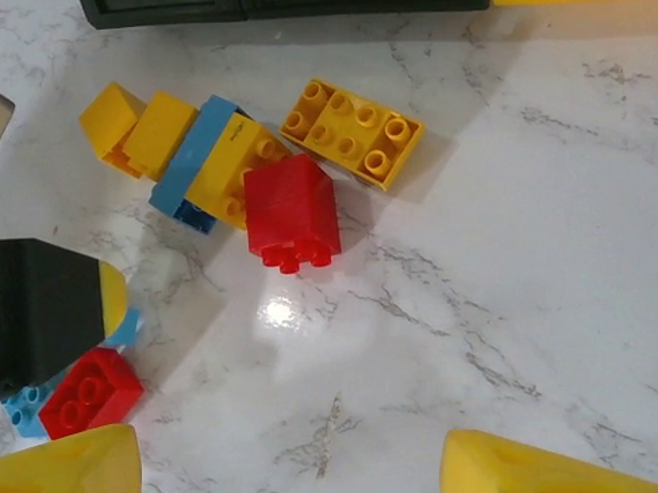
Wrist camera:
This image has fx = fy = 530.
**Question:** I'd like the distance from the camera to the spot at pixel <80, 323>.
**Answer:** 215 mm

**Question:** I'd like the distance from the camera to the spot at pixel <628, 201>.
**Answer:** 205 mm

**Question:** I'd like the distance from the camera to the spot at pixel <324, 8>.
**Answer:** 250 mm

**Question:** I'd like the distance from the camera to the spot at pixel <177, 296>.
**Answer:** 277 mm

